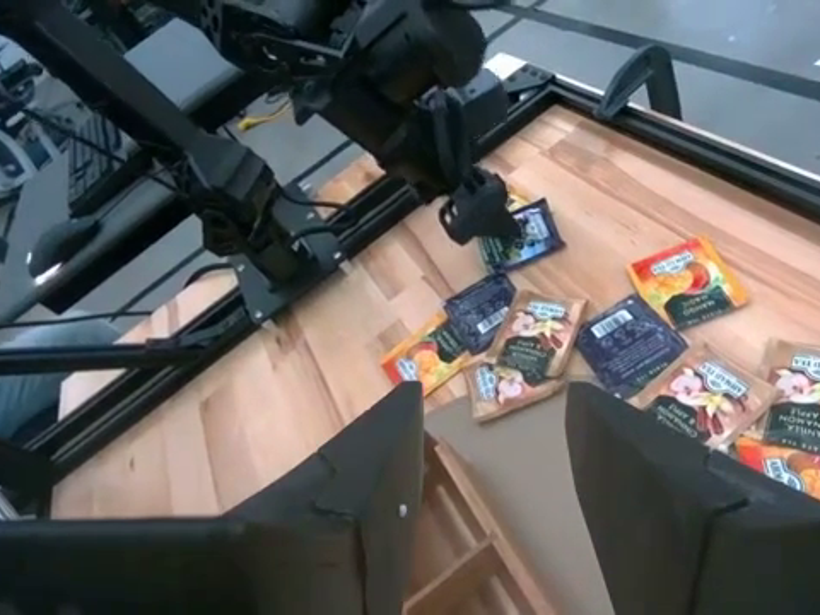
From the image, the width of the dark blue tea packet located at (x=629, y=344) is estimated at 6.4 cm.
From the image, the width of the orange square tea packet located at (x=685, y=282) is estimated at 6.4 cm.
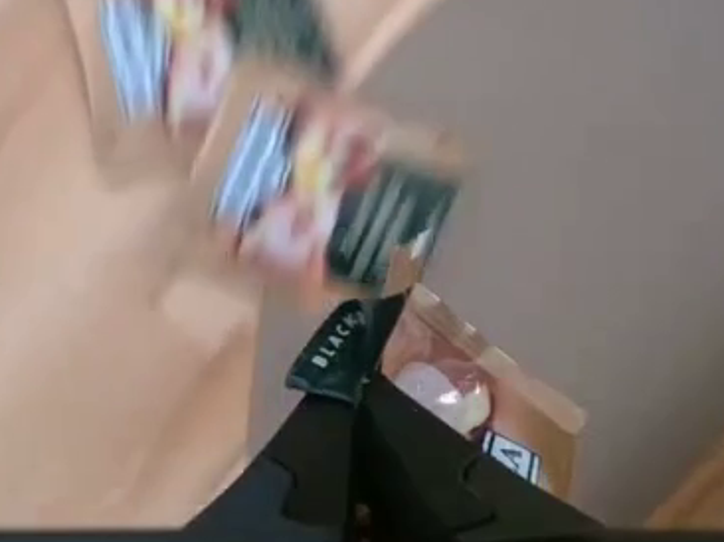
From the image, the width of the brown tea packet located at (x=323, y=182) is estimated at 7.4 cm.
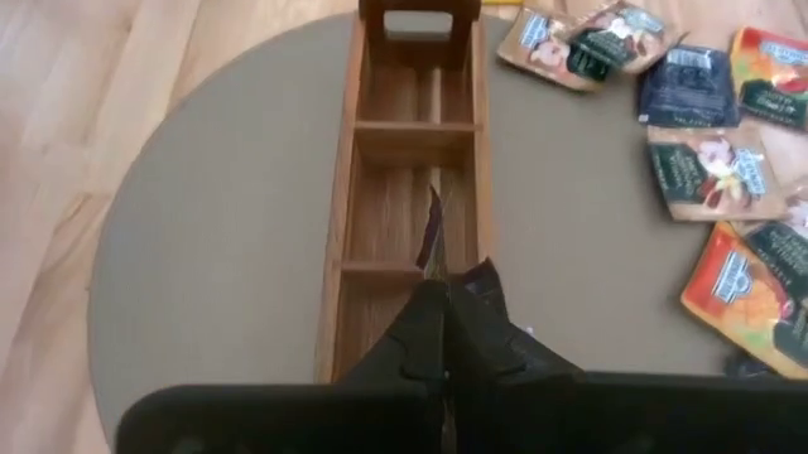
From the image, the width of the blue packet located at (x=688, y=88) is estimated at 6.3 cm.
